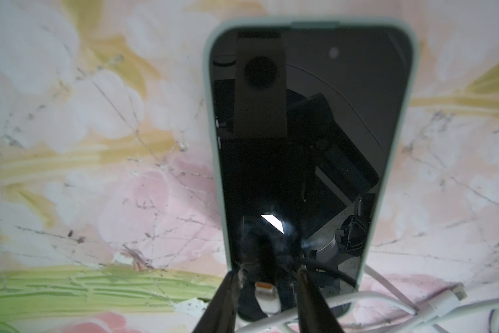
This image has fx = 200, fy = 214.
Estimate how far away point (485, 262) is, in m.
0.125
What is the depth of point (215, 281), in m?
0.121
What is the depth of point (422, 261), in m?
0.122
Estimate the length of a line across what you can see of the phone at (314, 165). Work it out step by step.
Actual span ≈ 7.2 cm
Opposite edges: (215, 172), (391, 161)
Apparent span = √((391 − 215)² + (172 − 161)²) = 176 px
